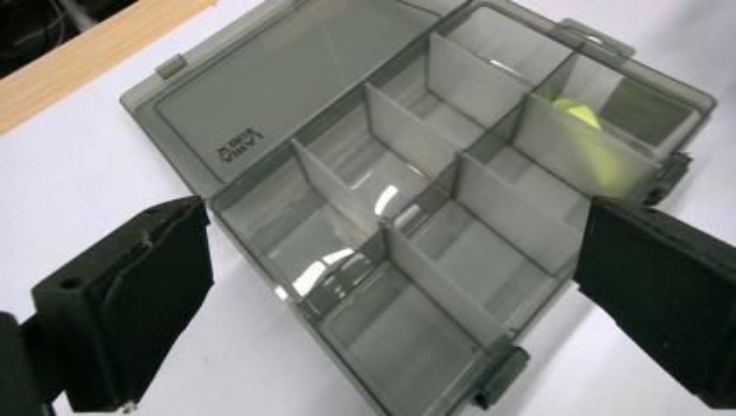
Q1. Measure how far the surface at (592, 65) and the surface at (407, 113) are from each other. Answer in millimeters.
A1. approximately 106 mm

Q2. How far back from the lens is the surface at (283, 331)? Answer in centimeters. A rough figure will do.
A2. approximately 18 cm

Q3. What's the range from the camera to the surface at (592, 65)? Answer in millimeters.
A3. approximately 197 mm

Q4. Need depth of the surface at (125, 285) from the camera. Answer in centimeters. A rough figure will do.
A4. approximately 6 cm

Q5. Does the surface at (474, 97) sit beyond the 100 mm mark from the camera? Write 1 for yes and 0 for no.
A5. 1

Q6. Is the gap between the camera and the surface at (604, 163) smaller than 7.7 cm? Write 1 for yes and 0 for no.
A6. 0

